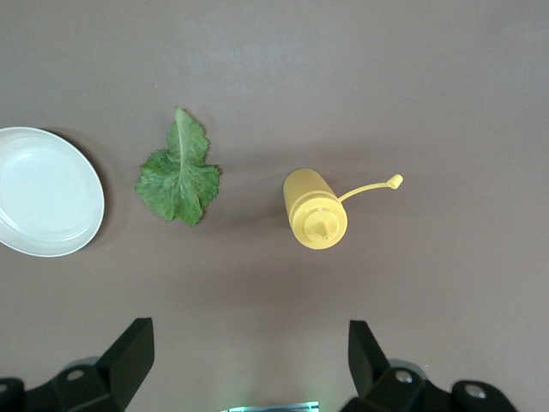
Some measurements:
Which side of the green lettuce leaf, right or left as the camera sees it, would you poke so that it slides closer to the yellow squeeze bottle at 317,215? Left
Is the list [the yellow squeeze bottle at 317,215, the green lettuce leaf] already sorted by image x from largest to smallest, with x growing rightward? Yes
